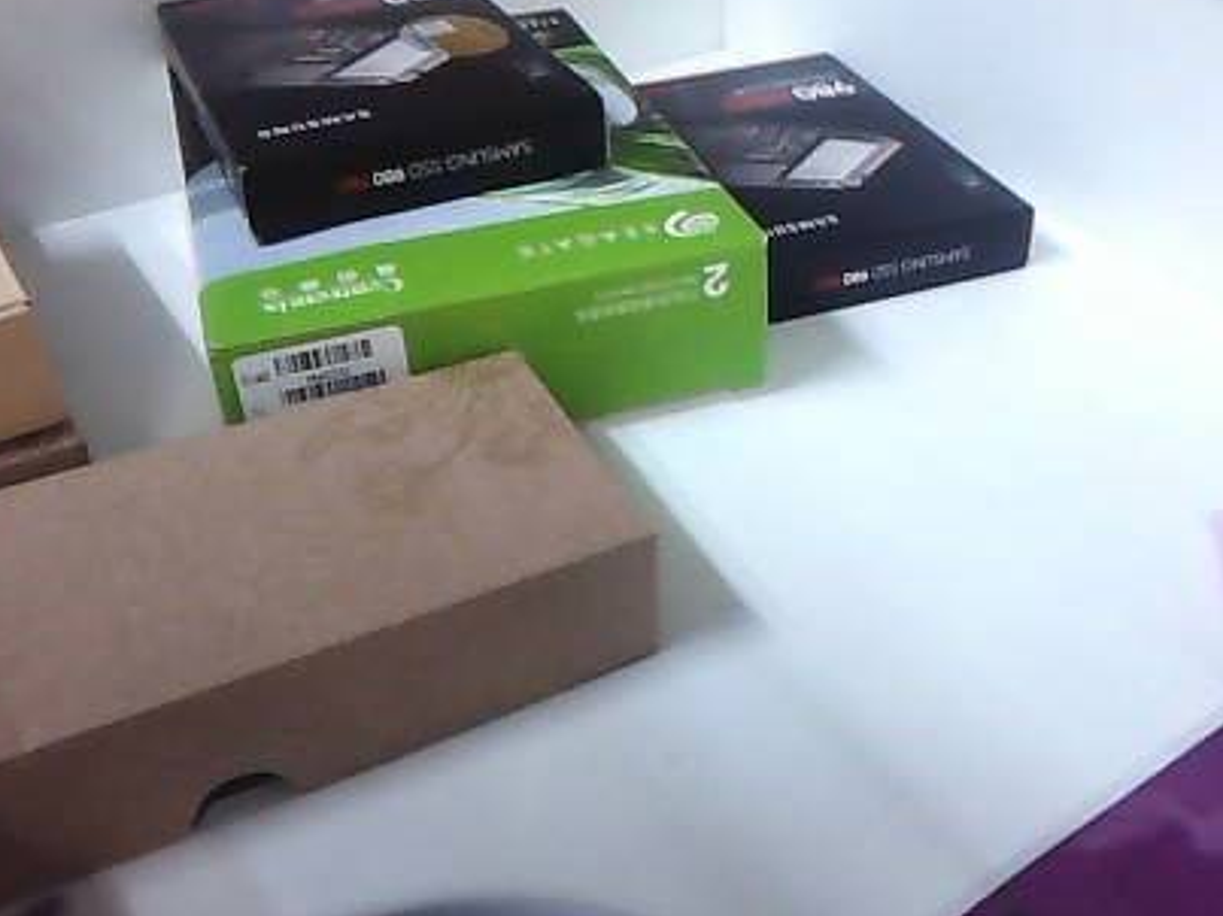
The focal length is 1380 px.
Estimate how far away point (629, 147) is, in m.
0.41
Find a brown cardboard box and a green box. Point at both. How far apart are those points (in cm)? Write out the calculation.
Brown cardboard box: at (16, 693), depth ≈ 25.4 cm
Green box: at (623, 274), depth ≈ 35.3 cm
Difference across the image ≈ 13.7 cm
Depth difference = 35.3 - 25.4 = 9.9 cm
Distance = √(difference across the image² + depth difference²) = √(13.7² + 9.9²) = 16.9 cm
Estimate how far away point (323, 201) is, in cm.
36.5
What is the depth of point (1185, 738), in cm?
28.3
